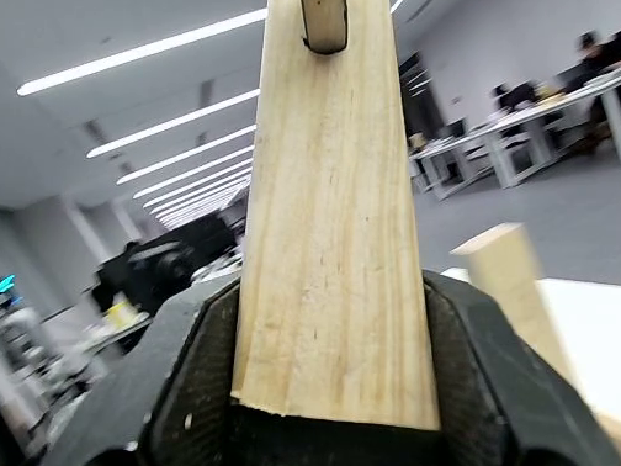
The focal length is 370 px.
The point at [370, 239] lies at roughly 9 centimeters from the camera.
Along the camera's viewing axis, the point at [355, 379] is 7 centimeters out.
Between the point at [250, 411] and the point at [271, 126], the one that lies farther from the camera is the point at [271, 126].
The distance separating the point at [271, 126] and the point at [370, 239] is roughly 4 centimeters.
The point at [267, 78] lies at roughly 11 centimeters from the camera.
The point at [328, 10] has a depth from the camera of 11 centimeters.
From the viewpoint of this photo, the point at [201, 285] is 8 centimeters away.
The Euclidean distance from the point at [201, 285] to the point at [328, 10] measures 8 centimeters.
